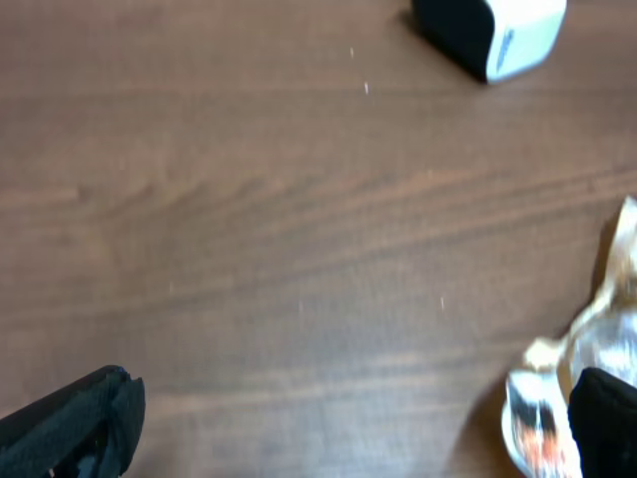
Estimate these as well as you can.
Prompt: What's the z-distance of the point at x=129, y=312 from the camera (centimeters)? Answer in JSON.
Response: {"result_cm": 20.9}

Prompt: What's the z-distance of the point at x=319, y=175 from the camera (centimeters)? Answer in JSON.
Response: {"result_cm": 27.3}

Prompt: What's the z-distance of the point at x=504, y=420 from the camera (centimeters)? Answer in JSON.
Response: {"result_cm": 15.9}

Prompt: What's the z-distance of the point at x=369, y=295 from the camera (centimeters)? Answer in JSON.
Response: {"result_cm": 22.4}

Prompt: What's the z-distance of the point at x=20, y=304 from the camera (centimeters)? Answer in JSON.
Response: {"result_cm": 20.8}

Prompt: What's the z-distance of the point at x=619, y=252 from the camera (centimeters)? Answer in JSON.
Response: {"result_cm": 22.8}

